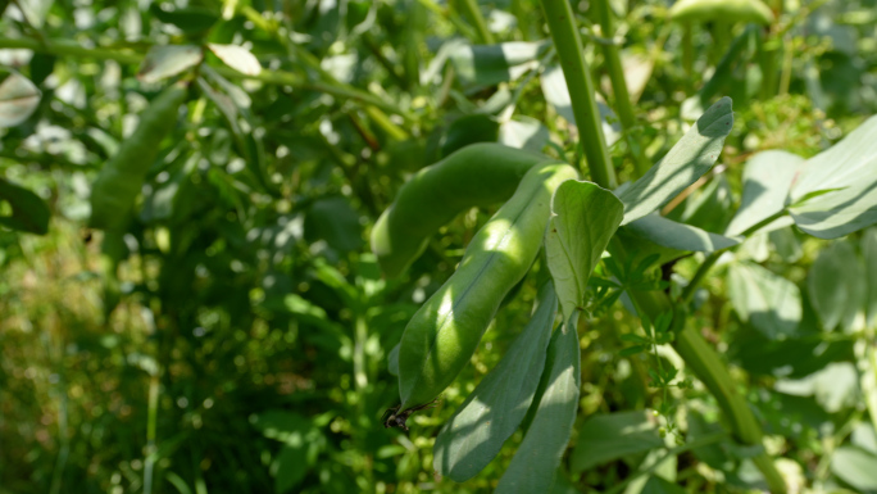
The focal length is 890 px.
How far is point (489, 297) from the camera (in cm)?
33.6
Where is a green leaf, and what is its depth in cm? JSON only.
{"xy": [498, 400], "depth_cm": 33.7}
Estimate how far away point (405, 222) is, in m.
0.449
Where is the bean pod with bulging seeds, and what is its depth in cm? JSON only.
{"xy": [476, 289], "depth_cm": 33.5}
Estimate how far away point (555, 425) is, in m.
0.317
